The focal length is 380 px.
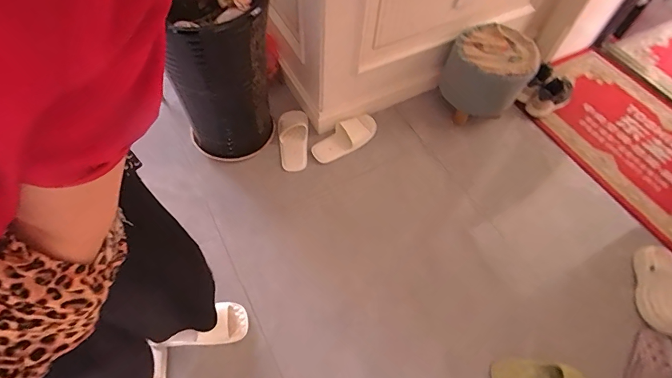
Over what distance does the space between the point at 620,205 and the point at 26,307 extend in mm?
1628

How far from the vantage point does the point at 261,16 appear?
103.5 centimetres

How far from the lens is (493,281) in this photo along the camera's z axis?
1.21 m

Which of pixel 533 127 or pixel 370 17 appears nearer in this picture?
pixel 370 17

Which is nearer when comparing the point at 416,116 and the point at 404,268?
the point at 404,268

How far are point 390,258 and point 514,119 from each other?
2.811ft

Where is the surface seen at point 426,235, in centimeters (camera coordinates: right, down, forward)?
(30.6, 15.7, 129.5)

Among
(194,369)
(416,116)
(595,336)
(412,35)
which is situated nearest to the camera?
(194,369)

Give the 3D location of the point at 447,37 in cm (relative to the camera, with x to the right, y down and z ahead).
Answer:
(38.1, -51.6, 130.9)

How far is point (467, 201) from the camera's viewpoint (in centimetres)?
135.7

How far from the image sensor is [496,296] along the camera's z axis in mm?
1176

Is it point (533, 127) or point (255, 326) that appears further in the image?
point (533, 127)

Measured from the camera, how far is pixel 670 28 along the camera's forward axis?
1.91m

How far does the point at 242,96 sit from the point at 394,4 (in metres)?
0.56

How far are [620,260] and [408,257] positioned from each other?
664 mm

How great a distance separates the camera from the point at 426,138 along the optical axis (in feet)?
4.88

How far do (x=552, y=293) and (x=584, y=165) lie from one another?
0.55 m

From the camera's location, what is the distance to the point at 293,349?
106.8 centimetres

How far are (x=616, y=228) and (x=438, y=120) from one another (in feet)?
2.39

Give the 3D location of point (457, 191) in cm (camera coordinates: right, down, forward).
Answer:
(43.5, 0.9, 137.3)

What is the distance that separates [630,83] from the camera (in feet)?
5.30

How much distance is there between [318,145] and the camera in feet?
4.74

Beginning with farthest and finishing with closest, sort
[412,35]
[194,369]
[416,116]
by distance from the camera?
[416,116]
[412,35]
[194,369]
